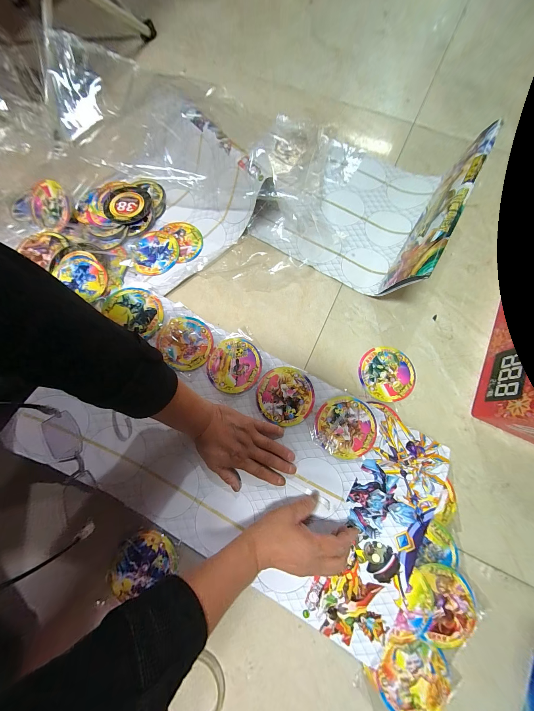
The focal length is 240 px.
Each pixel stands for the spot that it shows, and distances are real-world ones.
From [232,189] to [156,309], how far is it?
0.859 ft

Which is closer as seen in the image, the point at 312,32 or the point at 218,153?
the point at 218,153

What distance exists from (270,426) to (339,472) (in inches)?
5.10

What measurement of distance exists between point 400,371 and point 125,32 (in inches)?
45.85

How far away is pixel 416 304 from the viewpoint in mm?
450

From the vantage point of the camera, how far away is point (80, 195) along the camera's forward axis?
0.52m

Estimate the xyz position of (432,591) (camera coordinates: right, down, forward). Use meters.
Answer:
(0.235, 0.337, 0.339)

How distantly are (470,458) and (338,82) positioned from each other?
2.945 ft

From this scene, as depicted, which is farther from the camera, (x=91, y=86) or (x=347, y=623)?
(x=91, y=86)

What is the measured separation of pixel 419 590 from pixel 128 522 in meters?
0.44

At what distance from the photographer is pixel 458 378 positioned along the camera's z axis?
416 millimetres

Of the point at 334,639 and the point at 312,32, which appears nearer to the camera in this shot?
the point at 334,639

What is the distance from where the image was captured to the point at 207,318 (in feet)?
1.47

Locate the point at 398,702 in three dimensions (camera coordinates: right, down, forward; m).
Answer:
(0.173, 0.456, 0.312)

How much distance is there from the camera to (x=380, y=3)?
666 millimetres

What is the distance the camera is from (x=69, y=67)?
52.2 cm

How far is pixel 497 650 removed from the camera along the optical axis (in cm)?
32.8

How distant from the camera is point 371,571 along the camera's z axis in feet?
1.12

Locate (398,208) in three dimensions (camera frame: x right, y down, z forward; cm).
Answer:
(27.5, -30.8, 49.8)

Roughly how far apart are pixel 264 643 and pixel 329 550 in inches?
6.88

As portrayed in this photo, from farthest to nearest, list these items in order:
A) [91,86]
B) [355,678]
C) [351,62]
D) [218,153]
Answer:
[351,62] → [91,86] → [218,153] → [355,678]

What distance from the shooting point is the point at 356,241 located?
483 millimetres

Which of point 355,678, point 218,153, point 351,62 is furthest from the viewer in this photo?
point 351,62
